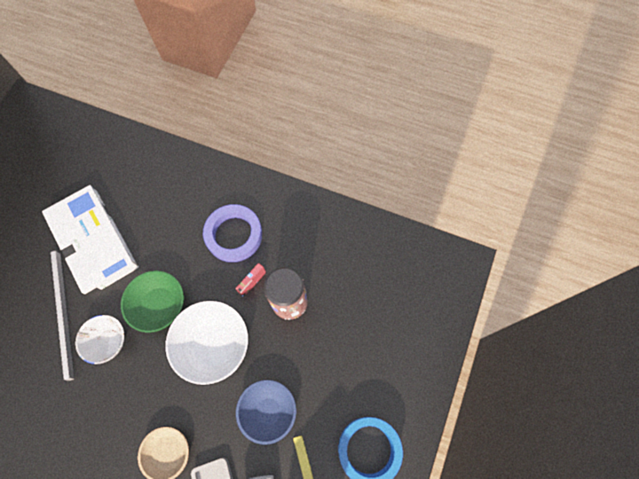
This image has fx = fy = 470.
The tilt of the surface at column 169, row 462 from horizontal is 0 deg.
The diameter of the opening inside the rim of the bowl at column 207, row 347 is 136 mm.
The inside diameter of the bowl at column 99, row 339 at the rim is 80 mm.
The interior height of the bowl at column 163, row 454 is 21 mm.
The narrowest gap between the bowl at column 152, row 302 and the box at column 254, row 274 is 96 mm.
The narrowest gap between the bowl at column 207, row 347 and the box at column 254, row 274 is 35 mm.
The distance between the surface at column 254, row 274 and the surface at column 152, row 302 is 203 mm.
